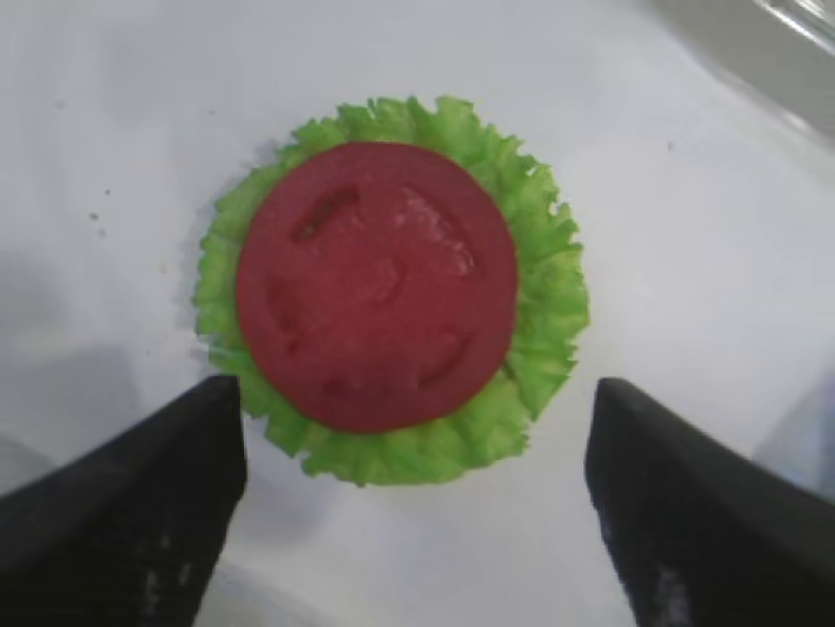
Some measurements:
Q1. Grasp planning: width of the frilly green lettuce leaf?
A1. 0.112 meters

